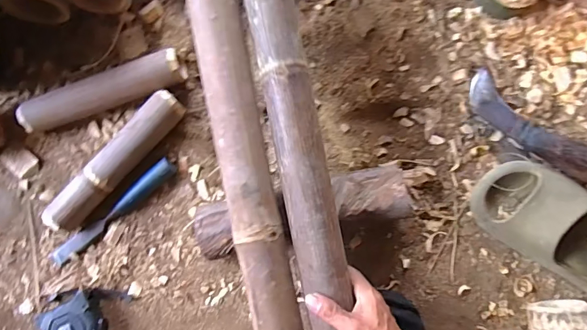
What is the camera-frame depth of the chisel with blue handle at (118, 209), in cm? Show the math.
Edges: (54, 265), (172, 163)
True size across the view ≈ 22.3 cm
Size in the image = √((172 − 54)² + (265 − 163)²) = 156 px
Focal length ≈ 430 px
Distance from the camera = focal length × true size ÷ size in the image = 430 × 22.3 ÷ 156 = 61.5 cm
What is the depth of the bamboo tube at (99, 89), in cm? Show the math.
Edges: (19, 123), (180, 62)
True size across the view ≈ 24.5 cm
Size in the image = √((180 − 19)² + (123 − 62)²) = 172 px
Distance from the camera = focal length × true size ÷ size in the image = 430 × 24.5 ÷ 172 = 61.2 cm
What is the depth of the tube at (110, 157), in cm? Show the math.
Edges: (174, 96), (51, 228)
True size across the view ≈ 25.3 cm
Size in the image = √((174 − 51)² + (228 − 96)²) = 180 px
Distance from the camera = focal length × true size ÷ size in the image = 430 × 25.3 ÷ 180 = 60.4 cm
